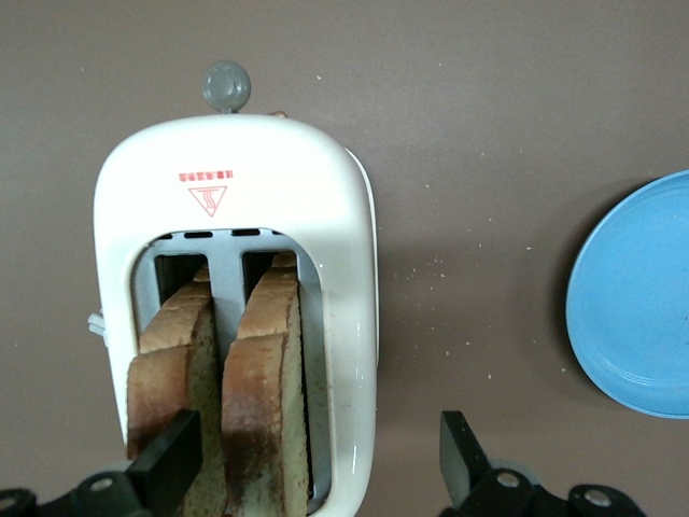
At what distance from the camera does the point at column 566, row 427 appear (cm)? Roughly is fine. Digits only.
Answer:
37
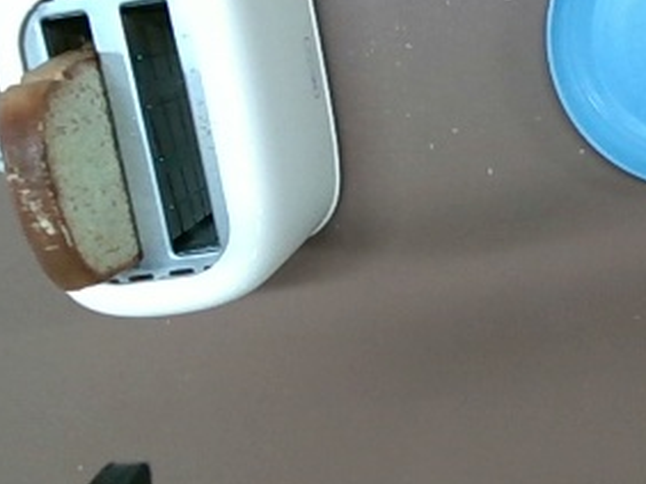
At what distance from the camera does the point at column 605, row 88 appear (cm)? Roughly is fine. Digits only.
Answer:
55
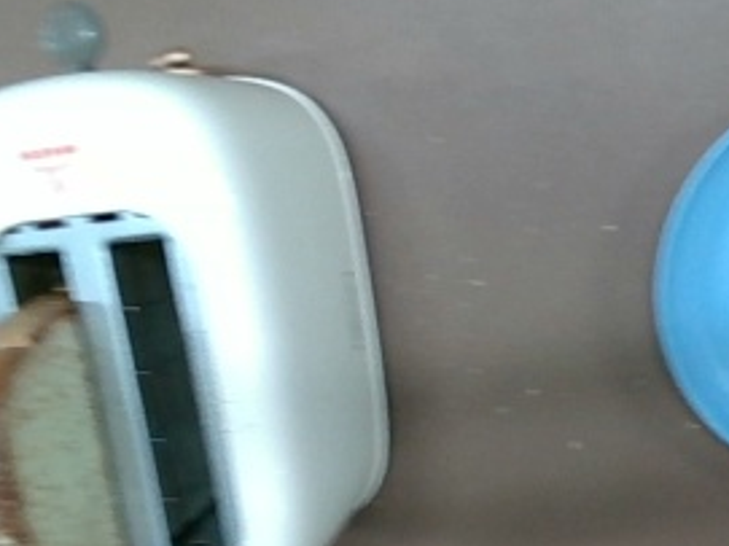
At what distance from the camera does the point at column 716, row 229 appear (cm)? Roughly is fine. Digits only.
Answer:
50
